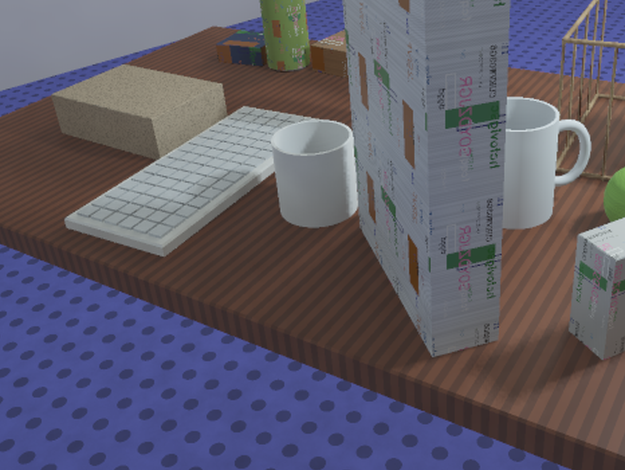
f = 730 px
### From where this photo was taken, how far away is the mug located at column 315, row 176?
Roughly 69.1 cm.

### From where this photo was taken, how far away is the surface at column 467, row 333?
Roughly 54.8 cm.

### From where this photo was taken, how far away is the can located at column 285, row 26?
Roughly 105.3 cm.

